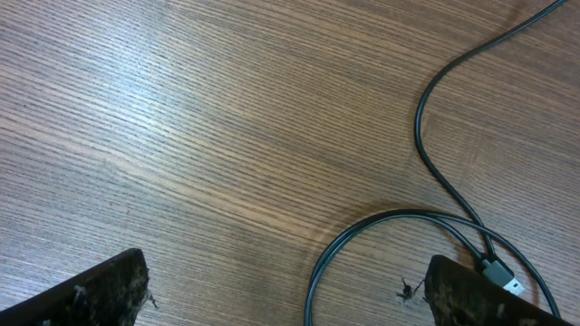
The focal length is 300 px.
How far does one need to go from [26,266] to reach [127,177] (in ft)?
0.23

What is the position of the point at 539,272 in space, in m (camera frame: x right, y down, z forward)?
(0.157, 0.068, 0.184)

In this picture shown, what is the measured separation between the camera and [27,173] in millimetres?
158

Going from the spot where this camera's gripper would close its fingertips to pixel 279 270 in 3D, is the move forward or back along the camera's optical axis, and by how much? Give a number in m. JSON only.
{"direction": "forward", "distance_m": 0.074}

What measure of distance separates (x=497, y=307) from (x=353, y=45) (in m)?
0.15

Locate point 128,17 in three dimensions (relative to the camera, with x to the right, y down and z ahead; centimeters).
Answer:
(-9.0, -8.1, 16.2)

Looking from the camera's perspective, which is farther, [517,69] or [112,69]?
[517,69]

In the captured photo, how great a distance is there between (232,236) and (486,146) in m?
0.16

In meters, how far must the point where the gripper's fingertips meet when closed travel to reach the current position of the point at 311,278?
0.08

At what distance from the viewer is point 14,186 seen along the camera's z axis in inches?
6.19

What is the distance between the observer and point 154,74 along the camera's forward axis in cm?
16.3

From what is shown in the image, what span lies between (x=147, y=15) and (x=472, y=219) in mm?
225

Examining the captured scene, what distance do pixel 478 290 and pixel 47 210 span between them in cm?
19.9

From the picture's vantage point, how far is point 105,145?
0.529ft

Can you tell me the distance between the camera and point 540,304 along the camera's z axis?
18.3cm

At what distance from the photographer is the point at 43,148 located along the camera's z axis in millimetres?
158

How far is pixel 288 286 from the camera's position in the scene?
17.0 cm

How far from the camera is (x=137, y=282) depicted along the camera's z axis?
9.0 centimetres

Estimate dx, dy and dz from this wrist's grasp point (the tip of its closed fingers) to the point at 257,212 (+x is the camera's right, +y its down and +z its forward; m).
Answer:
(-0.018, -0.006, 0.073)

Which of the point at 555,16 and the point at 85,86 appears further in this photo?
the point at 555,16

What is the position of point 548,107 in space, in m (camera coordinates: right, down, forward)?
(0.163, -0.036, 0.184)

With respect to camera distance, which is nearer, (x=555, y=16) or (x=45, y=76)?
(x=45, y=76)

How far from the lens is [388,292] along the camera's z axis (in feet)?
0.57

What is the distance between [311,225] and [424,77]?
11.2 cm

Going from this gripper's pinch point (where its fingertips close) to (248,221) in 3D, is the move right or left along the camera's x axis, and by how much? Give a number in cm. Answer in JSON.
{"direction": "left", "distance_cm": 2.3}
